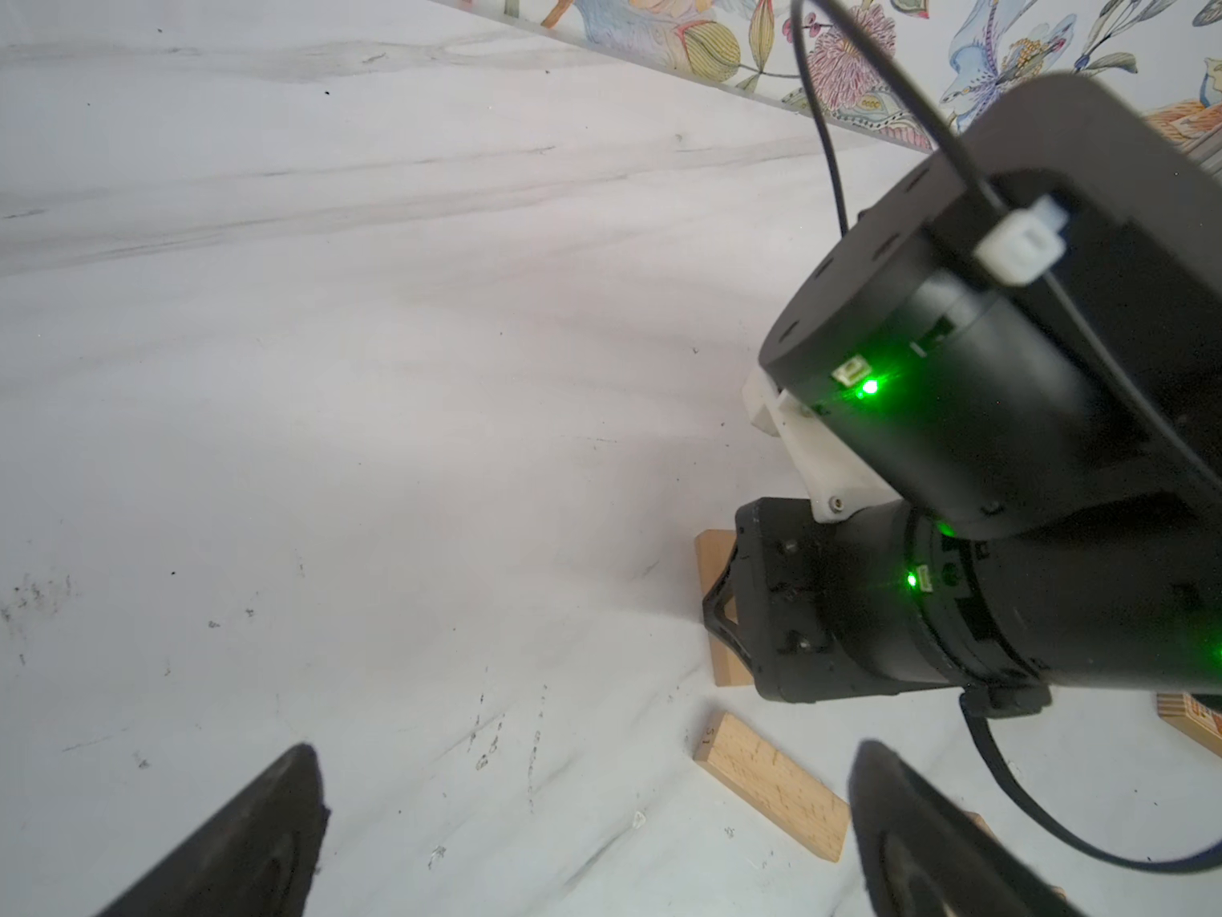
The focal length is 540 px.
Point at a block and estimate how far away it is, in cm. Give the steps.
Pixel: (781, 790)
Edge pixels: (705, 731), (844, 839)
Size in pixels = sqrt((844 - 705)^2 + (839 - 731)^2) = 176 px
Actual size: about 7.9 cm
Distance = focal length * actual size / size in pixels = 540 * 7.9 / 176 = 24.2 cm
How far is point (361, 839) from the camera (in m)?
0.213
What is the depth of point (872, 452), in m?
0.119
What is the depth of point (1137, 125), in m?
0.092
